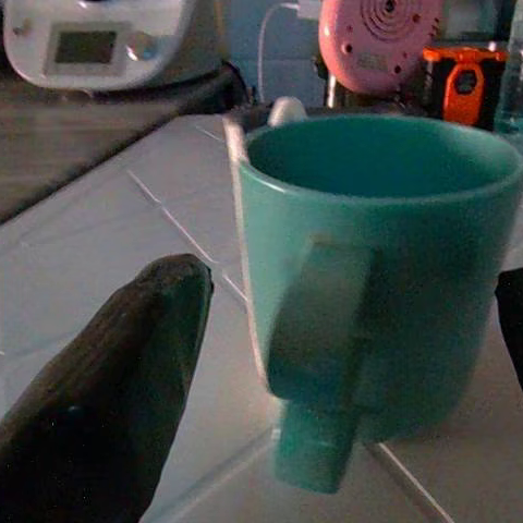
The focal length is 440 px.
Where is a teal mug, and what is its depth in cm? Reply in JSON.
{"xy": [377, 218], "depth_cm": 9.2}
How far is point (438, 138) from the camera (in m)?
0.15
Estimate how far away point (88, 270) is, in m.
0.25
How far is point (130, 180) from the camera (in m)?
0.38
